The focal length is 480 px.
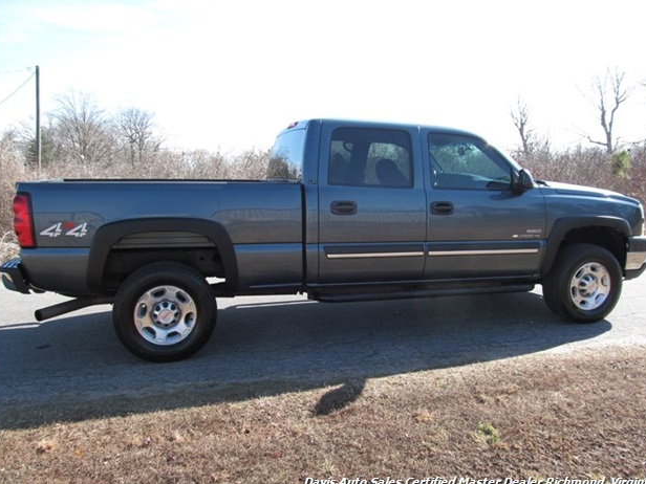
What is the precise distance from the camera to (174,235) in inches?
164

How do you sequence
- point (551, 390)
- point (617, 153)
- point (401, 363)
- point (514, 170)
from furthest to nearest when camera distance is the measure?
point (617, 153)
point (514, 170)
point (401, 363)
point (551, 390)

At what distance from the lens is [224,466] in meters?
2.49

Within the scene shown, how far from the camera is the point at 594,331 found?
15.9ft

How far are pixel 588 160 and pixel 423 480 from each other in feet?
66.7

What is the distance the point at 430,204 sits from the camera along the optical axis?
4574mm

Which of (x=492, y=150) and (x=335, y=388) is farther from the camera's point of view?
(x=492, y=150)

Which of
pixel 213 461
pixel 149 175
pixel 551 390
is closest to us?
pixel 213 461

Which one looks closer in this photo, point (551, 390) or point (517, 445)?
point (517, 445)

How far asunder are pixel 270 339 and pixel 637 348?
132 inches

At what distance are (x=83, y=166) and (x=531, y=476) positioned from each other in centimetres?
1310

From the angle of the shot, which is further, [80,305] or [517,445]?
[80,305]

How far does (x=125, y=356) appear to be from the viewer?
170 inches

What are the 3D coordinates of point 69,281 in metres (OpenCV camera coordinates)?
(-2.10, 0.33, 4.00)

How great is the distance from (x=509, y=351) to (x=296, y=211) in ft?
7.46

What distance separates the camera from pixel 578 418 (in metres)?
2.94

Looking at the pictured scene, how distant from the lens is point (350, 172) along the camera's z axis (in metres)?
4.52

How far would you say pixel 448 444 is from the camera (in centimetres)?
266

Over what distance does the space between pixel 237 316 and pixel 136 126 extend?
163 ft

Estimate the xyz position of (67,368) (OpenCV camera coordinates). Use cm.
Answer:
(-216, 107, 407)

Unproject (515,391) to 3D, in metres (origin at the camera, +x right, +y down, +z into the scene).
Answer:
(1.34, 1.04, 3.33)

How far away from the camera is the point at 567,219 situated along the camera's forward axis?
492 cm

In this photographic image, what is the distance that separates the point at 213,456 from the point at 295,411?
26.3 inches
